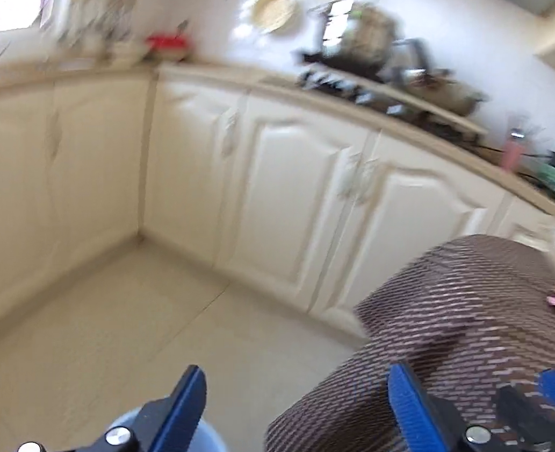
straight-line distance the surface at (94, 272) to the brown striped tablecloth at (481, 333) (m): 1.32
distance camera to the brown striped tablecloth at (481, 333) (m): 0.24
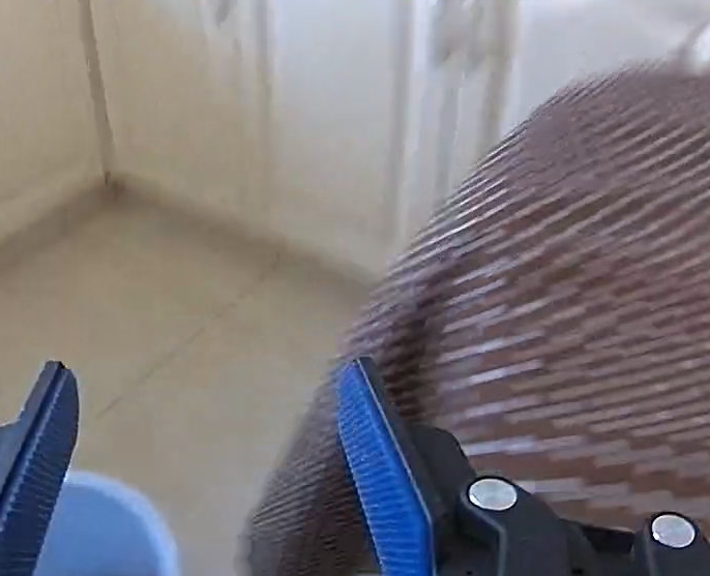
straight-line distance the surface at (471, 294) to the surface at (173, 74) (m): 1.11
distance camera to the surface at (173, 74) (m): 1.16
